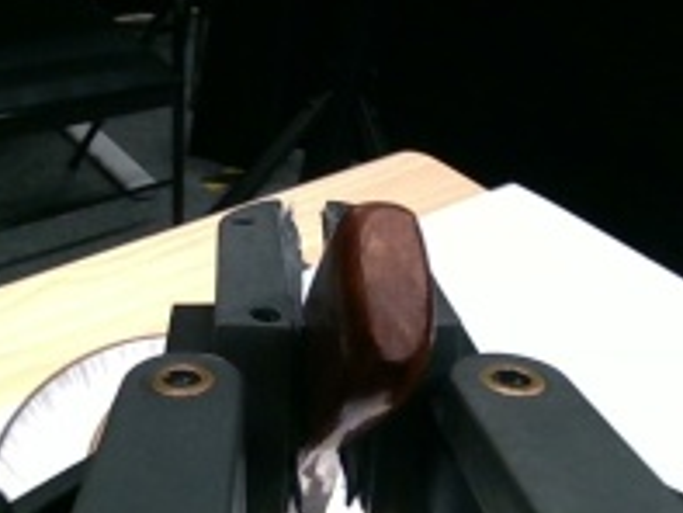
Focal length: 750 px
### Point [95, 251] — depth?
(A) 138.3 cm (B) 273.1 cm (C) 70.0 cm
A

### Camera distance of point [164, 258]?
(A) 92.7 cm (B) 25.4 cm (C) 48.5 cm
C

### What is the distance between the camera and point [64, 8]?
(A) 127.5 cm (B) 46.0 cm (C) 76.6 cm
A

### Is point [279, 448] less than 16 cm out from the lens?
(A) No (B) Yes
B

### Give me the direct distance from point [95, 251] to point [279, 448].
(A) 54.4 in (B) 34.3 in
A

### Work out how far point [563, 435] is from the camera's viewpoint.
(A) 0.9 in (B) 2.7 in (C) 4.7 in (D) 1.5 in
B

